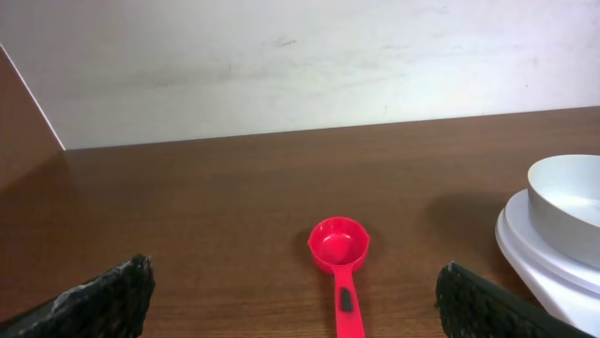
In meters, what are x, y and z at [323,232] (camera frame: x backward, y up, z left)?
(-0.322, -0.066, -0.025)

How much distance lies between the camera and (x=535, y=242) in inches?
10.19

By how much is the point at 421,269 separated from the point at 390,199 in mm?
116

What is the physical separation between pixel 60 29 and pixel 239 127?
0.354 m

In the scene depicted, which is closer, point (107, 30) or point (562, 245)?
point (562, 245)

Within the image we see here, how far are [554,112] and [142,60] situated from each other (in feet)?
2.593

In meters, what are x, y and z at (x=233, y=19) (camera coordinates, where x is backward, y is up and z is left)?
(-0.526, 0.260, 0.116)

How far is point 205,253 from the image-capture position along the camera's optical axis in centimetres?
34.2

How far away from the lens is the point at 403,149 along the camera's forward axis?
1.670 ft

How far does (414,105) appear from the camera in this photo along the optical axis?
59.3 centimetres

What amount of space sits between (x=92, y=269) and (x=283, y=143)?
0.350m

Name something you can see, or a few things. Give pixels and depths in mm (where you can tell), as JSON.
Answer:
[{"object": "empty white bowl", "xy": [565, 208]}, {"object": "pale wall", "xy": [300, 65], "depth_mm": 561}, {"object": "red scoop", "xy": [341, 255], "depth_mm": 314}]

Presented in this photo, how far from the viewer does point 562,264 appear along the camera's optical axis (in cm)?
24.0

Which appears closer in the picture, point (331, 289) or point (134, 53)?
point (331, 289)

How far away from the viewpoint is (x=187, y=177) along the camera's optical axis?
495mm

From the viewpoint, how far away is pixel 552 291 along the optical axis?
0.778 feet

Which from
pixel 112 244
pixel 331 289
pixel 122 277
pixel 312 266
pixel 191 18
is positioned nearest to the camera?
pixel 122 277

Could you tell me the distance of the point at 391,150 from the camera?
51.0 centimetres
